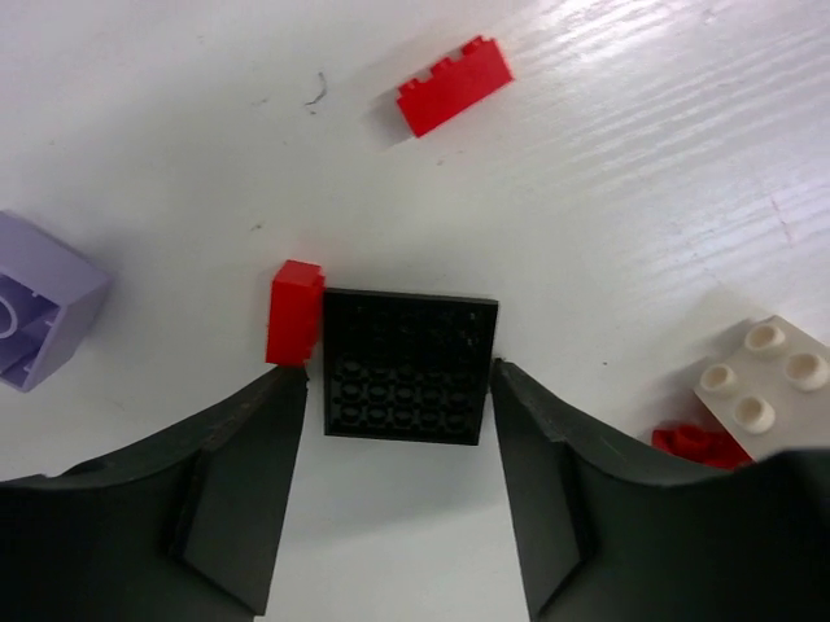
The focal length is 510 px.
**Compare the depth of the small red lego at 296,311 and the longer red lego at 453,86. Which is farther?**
the small red lego

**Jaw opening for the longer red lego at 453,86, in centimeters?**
1.1 cm

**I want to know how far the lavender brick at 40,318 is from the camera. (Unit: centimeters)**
12.4 cm

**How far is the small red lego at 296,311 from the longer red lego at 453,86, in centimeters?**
6.5 cm

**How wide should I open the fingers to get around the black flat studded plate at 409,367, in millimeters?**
48 mm

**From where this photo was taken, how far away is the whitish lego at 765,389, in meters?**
0.131 m

